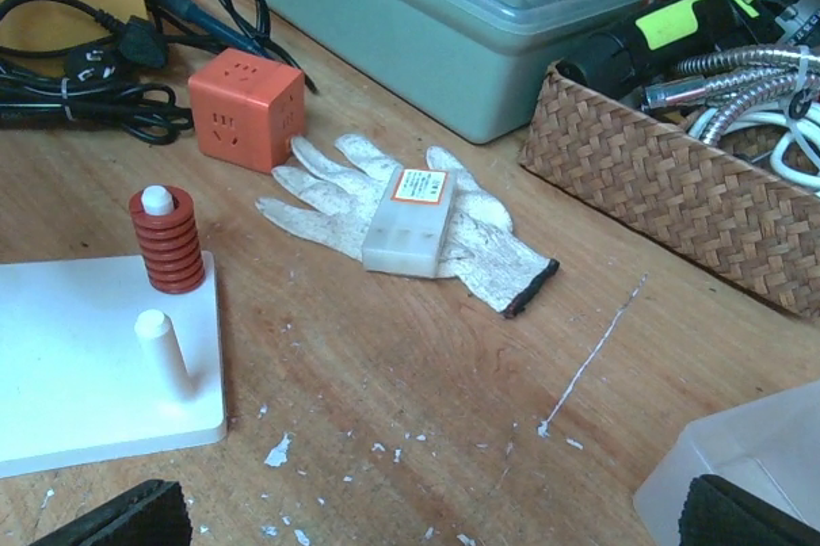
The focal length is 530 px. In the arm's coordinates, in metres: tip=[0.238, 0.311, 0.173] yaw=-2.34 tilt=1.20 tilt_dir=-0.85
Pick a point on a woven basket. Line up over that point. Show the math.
Woven basket: at (788, 245)
Where the gripper would land: below the image
Offset right in the image ≈ 0.261 m
Offset up in the image ≈ 0.237 m
Image right, in the arm's axes = (cos(yaw), sin(yaw)) = (cos(-2.34), sin(-2.34)) = (-0.696, -0.718)
Image up, in the arm's axes = (-sin(yaw), cos(yaw)) = (0.718, -0.696)
Move = offset right * image right + offset up * image up = 0.261 * (-0.696, -0.718) + 0.237 * (0.718, -0.696) = (-0.011, -0.352) m
New position = tip + move = (0.238, 0.311) + (-0.011, -0.352) = (0.227, -0.041) m
Length of the move = sqrt((-0.011)^2 + (-0.352)^2) = 0.352 m
Lined up before moving (within 0.02 m)? 0.352 >= 0.02, so no
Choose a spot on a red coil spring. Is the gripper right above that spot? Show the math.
Red coil spring: at (170, 248)
Where the gripper would land: below the image
Offset right in the image ≈ -0.118 m
Offset up in the image ≈ 0.163 m
Image right, in the arm's axes = (cos(yaw), sin(yaw)) = (cos(-2.34), sin(-2.34)) = (-0.696, -0.718)
Image up, in the arm's axes = (-sin(yaw), cos(yaw)) = (0.718, -0.696)
Move = offset right * image right + offset up * image up = -0.118 * (-0.696, -0.718) + 0.163 * (0.718, -0.696) = (0.199, -0.029) m
New position = tip + move = (0.238, 0.311) + (0.199, -0.029) = (0.437, 0.282) m
Length of the move = sqrt(0.199^2 + (-0.029)^2) = 0.201 m
Lined up (within 0.02 m)? 0.201 >= 0.02, so no
